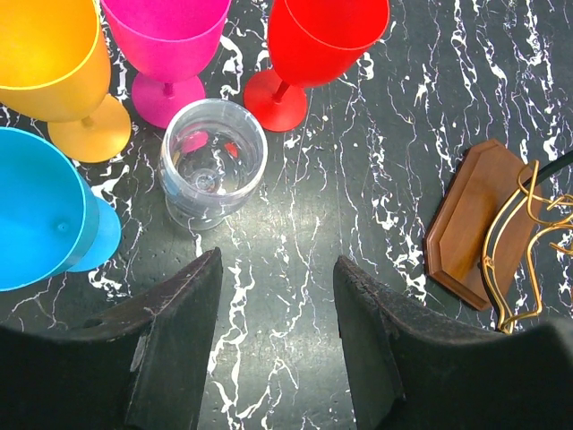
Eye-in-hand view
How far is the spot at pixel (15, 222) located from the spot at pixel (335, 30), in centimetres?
Around 29.3cm, point to point.
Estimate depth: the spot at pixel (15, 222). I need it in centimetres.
25.1cm, roughly.
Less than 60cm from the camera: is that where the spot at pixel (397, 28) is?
yep
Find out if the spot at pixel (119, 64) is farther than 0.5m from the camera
nope
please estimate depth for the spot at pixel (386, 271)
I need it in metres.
0.418m or so.
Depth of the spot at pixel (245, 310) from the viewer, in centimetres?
Approximately 36.8cm.
